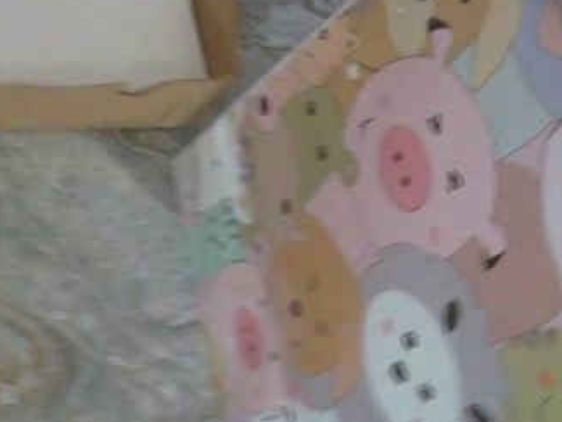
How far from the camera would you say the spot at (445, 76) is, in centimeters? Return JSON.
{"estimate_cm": 20.4}
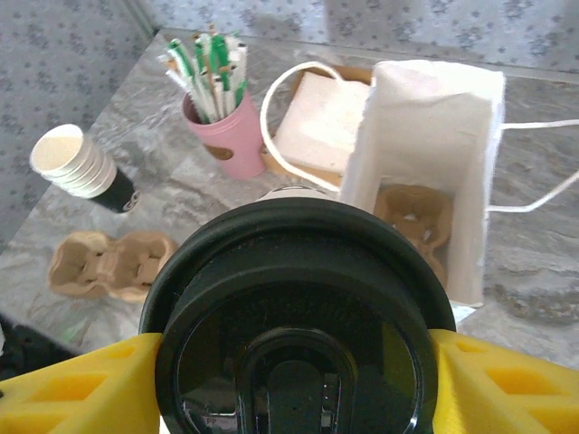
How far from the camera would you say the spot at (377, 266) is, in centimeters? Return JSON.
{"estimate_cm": 8.5}
